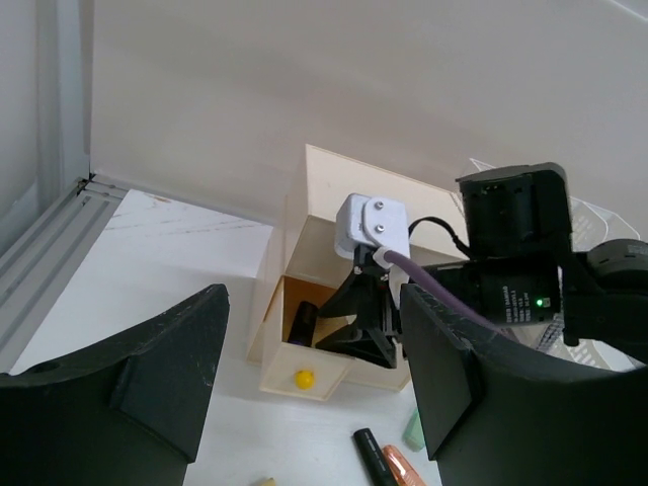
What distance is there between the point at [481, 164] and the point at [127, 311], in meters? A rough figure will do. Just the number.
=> 0.57
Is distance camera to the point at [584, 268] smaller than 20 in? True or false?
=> true
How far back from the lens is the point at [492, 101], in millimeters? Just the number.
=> 683
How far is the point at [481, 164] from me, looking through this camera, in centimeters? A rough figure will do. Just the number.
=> 64
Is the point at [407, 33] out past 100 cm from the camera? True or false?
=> false
